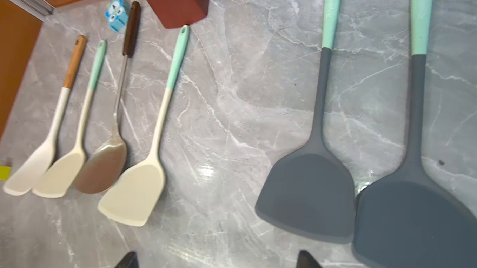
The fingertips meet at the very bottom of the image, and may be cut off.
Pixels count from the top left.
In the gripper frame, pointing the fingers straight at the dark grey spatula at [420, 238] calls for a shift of 17.4cm right and 8.2cm down.
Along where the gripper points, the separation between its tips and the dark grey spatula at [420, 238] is 8.2cm.
